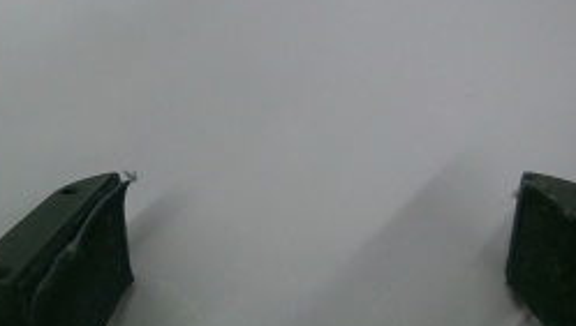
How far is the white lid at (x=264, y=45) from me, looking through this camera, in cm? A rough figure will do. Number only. 15
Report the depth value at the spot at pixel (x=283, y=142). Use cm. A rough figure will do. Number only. 14
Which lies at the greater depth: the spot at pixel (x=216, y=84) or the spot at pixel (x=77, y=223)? spot at pixel (x=216, y=84)
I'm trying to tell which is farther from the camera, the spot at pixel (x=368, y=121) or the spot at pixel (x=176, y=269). spot at pixel (x=368, y=121)
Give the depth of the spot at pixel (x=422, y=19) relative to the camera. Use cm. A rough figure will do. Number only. 16
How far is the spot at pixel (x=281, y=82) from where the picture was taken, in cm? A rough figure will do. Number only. 15
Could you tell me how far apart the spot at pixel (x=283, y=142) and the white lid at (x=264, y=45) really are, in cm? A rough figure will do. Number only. 3
